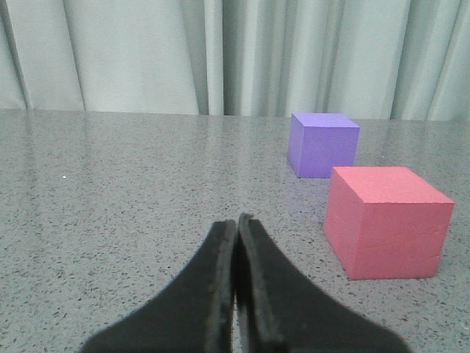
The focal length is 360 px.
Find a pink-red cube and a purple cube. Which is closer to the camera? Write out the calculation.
Pink-red cube: at (387, 220), depth ≈ 23.1 cm
Purple cube: at (324, 139), depth ≈ 38.6 cm
Comparison: 23.1 < 38.6
Closer: pink-red cube
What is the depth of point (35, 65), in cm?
59.2
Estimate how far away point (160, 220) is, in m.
0.306
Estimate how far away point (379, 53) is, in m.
0.627
